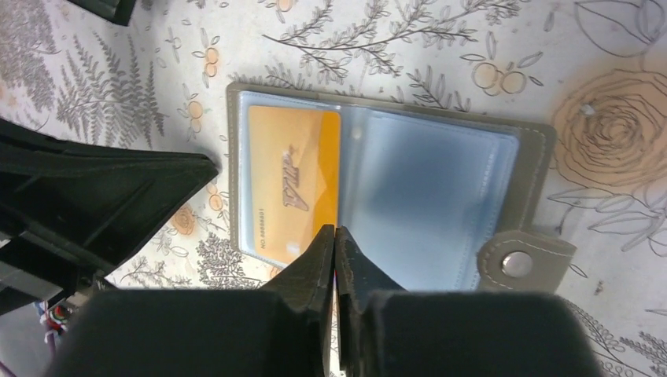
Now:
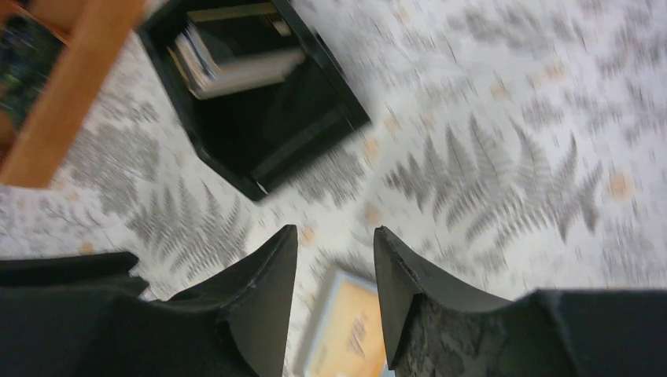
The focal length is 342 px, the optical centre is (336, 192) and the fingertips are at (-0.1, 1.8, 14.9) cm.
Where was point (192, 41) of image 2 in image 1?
out of view
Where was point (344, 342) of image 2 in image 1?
[280, 195]
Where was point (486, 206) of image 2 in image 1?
out of view
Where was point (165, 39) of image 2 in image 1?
out of view
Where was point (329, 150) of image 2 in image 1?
out of view
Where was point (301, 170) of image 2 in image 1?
out of view
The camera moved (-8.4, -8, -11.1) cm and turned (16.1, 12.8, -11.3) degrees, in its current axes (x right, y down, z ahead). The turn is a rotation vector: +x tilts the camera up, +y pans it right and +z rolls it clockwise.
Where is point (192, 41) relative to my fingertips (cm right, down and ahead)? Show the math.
Match in image 1: out of view, so can't triangulate
Depth ≈ 28.6 cm
Right of the camera ≈ -12.2 cm
Down from the camera ≈ -12.8 cm
From the fingertips = (right, down, depth) − fingertips = (-12.2, -12.8, 28.6) − (-0.1, 1.8, 14.9) = (-12.1, -14.6, 13.7) cm
Between the fingers? no
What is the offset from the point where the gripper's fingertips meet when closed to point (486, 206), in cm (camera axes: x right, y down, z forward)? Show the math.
Match in image 1: out of view, so can't triangulate
Depth ≈ 26.3 cm
Right of the camera = (x − centre x) × depth / focal length = (486 − 336) × 26.3 / 342 = 11.5 cm
Down from the camera = (y − centre y) × depth / focal length = (206 − 192) × 26.3 / 342 = 1.1 cm
From the fingertips = (right, down, depth) − fingertips = (11.5, 1.1, 26.3) − (-0.1, 1.8, 14.9) = (11.6, -0.7, 11.4) cm
Between the fingers? no
